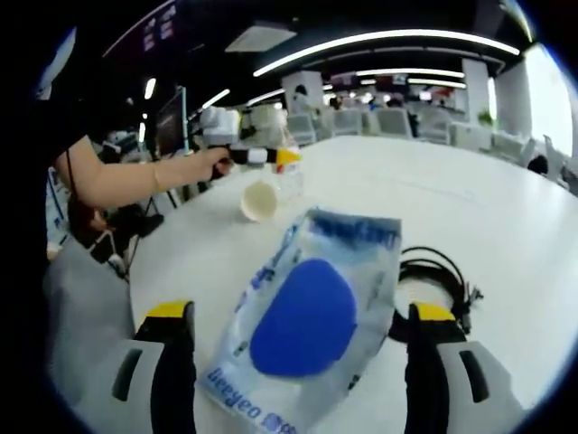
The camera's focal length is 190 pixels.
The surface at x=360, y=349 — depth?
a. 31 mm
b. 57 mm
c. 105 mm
c
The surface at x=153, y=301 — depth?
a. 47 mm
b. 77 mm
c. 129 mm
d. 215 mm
d
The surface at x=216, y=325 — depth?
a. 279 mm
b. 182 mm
b
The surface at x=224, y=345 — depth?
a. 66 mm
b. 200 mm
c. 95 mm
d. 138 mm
d
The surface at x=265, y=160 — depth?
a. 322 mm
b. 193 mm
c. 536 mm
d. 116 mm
a
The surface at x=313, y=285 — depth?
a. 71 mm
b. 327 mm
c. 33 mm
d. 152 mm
d
